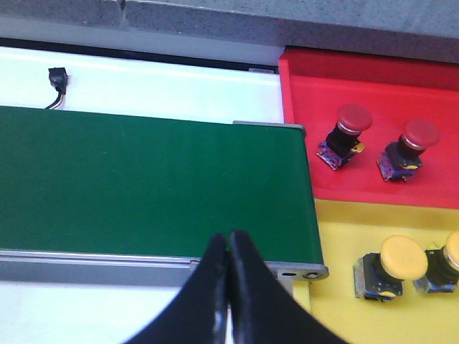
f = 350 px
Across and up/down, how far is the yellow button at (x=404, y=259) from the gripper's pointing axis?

Right: 13.8 cm, then down: 10.2 cm

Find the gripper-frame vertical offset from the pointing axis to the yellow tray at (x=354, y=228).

Down: 13.0 cm

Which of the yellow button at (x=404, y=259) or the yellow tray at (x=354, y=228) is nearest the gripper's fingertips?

The yellow button

